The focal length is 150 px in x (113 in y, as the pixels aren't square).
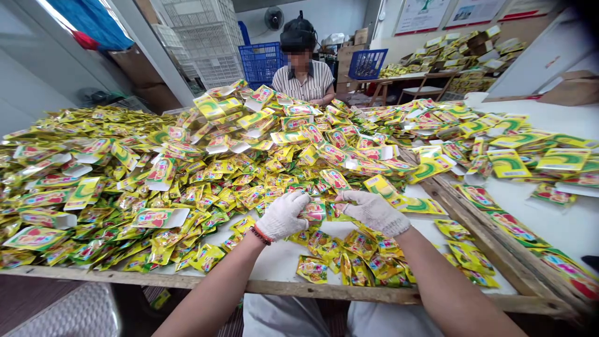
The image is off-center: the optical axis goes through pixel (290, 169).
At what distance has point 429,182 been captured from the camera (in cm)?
42.0

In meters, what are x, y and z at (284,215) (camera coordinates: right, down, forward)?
(-0.011, 0.119, 0.287)

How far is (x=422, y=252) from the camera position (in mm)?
223

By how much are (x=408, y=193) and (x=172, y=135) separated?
2.484 ft

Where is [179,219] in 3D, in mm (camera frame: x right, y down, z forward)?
(-270, 163, 358)

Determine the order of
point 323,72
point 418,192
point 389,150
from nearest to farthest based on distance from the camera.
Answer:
point 418,192 → point 389,150 → point 323,72

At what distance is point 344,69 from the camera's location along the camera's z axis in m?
3.313

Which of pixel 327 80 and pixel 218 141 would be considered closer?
pixel 218 141

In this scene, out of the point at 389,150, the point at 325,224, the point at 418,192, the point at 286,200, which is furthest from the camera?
the point at 389,150

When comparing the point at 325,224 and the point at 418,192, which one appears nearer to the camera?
the point at 325,224

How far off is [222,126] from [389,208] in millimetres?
519

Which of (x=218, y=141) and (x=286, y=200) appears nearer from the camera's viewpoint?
(x=286, y=200)

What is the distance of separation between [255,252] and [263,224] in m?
0.061

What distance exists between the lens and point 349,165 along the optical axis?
44.6 centimetres

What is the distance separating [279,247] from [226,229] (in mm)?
156

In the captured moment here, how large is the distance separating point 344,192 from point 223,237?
12.93 inches

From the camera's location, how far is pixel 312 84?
1.030 m

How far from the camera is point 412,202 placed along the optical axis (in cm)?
38.0

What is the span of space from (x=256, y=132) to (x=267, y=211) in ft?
1.041

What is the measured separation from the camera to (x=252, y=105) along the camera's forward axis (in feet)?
1.588

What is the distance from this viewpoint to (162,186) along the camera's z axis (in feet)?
1.318

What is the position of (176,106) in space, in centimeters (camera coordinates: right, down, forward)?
(-219.2, -162.0, 282.3)

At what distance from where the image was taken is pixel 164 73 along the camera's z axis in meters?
1.678
